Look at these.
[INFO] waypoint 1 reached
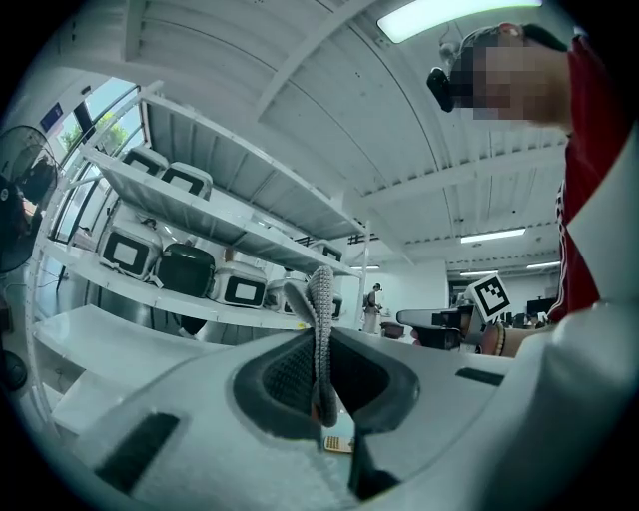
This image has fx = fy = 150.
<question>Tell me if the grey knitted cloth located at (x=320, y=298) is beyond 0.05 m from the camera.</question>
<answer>Yes</answer>
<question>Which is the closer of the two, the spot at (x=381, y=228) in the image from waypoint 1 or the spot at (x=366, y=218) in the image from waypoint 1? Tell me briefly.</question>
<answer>I'd say the spot at (x=366, y=218) in the image from waypoint 1.</answer>
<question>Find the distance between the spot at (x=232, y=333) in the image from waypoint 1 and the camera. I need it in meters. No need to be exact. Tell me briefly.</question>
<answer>The depth is 2.2 m.</answer>
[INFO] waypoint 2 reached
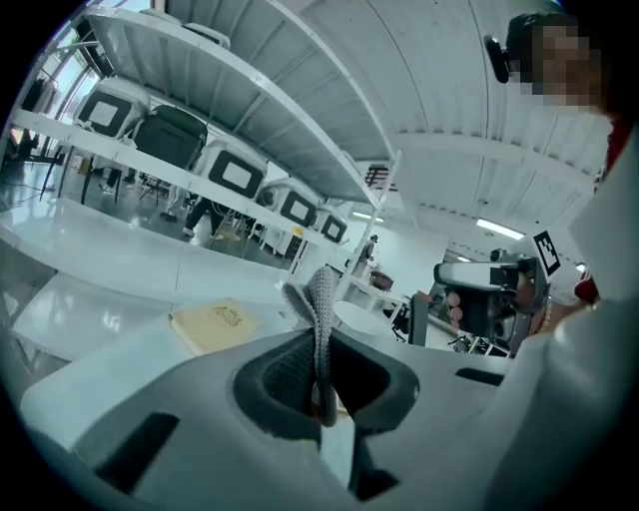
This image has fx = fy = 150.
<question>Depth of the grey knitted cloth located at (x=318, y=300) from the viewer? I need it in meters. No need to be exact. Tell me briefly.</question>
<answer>Its depth is about 0.1 m.</answer>
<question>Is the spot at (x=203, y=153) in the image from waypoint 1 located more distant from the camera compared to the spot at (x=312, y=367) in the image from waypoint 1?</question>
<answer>Yes</answer>
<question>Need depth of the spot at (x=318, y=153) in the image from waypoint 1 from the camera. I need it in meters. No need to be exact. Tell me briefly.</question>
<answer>Roughly 1.8 m from the viewpoint.</answer>
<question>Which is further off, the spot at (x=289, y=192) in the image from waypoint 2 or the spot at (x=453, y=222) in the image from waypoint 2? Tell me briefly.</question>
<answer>The more distant is the spot at (x=453, y=222) in the image from waypoint 2.</answer>
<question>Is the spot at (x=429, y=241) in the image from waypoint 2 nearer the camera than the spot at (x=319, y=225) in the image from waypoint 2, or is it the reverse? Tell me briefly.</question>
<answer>The spot at (x=319, y=225) in the image from waypoint 2 is in front.</answer>
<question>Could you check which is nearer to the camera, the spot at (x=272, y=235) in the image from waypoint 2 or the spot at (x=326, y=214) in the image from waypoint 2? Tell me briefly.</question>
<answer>That's the spot at (x=326, y=214) in the image from waypoint 2.</answer>
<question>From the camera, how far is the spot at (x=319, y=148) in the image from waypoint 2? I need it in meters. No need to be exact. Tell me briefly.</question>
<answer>Depth: 0.7 m.</answer>
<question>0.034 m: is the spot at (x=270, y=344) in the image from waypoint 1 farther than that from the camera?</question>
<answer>Yes</answer>
